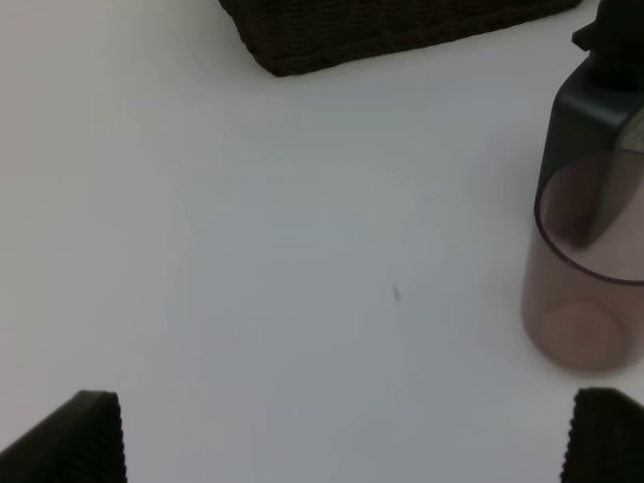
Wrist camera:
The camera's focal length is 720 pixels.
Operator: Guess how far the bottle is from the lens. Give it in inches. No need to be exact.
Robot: Depth: 13 in.
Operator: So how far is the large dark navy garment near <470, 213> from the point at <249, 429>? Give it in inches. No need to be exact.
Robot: I don't see a large dark navy garment.
